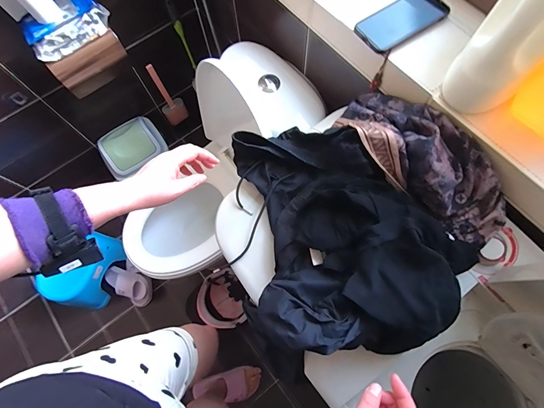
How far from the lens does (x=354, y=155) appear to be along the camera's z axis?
497mm

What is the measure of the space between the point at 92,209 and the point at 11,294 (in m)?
1.378

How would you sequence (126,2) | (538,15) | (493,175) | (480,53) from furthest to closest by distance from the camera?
(126,2), (493,175), (480,53), (538,15)

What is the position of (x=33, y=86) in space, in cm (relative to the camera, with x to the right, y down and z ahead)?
(-76.0, -37.5, 98.2)

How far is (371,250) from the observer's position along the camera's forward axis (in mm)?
431

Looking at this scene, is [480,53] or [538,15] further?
[480,53]

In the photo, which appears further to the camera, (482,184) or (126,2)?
(126,2)

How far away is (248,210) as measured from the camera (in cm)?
59.1

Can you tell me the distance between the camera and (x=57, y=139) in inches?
44.44

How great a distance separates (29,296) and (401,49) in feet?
5.504

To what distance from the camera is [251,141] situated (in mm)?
577

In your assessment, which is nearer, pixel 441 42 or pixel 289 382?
pixel 441 42

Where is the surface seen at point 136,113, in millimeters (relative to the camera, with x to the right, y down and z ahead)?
(-568, -381, 1294)

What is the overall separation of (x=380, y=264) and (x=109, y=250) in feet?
3.786

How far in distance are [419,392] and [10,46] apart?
4.971 feet

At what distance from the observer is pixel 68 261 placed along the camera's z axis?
40.5 cm

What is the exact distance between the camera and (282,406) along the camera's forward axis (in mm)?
1138

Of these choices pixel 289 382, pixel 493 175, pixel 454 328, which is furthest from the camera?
pixel 289 382

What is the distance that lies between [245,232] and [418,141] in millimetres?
327

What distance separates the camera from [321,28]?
625mm

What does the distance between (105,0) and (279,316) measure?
1035 mm

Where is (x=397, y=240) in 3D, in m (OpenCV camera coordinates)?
(0.175, 0.051, 0.430)

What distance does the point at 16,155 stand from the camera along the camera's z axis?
108.5 cm
